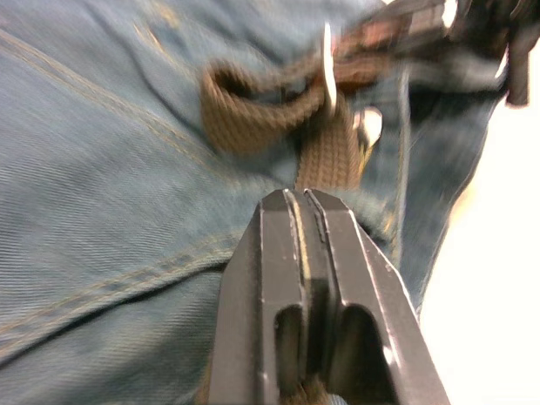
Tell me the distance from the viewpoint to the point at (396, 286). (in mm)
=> 61mm
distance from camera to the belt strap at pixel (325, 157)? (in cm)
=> 15.5cm
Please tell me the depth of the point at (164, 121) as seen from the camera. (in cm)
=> 16.3cm
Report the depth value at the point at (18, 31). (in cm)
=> 16.7cm
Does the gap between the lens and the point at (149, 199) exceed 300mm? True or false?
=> false
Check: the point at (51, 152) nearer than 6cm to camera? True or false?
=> false
